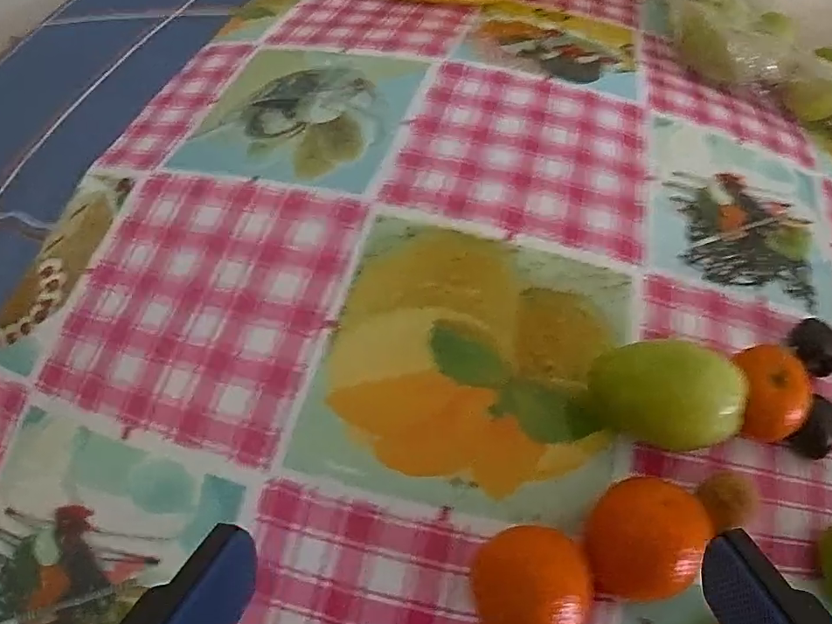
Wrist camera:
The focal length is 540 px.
Question: If a gradient fades the image to black at its bottom edge, which of the tangerine at pixel 648,530 or the green apple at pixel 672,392 would be dimmed more?
Answer: The tangerine

Question: Suppose the image is mirrored across its vertical midline. Is the green apple then left or right of centre?
Answer: Left

Question: If the image were displayed upside down on a monitor, which of the tangerine at pixel 648,530 or the green apple would a viewer see further down the screen?
Answer: The green apple

